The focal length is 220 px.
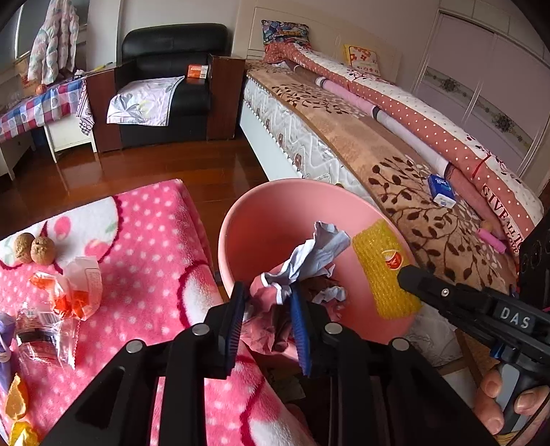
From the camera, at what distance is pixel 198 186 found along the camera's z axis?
40.59 inches

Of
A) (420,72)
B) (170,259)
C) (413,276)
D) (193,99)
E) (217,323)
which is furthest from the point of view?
(420,72)

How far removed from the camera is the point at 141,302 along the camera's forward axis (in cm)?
16.6

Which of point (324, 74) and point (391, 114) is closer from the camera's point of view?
point (391, 114)

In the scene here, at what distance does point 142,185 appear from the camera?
96.8 cm

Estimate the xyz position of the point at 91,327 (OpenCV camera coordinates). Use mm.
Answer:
(-168, 94, 134)

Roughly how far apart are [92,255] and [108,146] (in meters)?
1.32

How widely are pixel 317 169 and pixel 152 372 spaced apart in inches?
24.34

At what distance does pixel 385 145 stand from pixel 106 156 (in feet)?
4.83

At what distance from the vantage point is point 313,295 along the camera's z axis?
0.406 ft

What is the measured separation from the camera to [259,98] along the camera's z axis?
941mm

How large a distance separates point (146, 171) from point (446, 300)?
126.8 cm

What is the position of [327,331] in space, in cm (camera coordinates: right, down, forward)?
(2.0, 4.0, 7.5)

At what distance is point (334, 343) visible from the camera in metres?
0.07

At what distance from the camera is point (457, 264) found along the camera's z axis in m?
0.28

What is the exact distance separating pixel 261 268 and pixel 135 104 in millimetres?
1151

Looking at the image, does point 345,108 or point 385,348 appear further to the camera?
point 345,108

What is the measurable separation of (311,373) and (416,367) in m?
0.04

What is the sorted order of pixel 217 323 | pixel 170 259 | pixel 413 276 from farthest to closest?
pixel 170 259, pixel 413 276, pixel 217 323

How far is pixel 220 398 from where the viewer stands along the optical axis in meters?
0.13

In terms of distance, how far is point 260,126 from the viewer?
3.219ft

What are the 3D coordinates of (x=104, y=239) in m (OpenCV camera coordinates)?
(-0.189, 0.016, 0.195)

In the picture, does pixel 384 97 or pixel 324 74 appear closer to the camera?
pixel 384 97
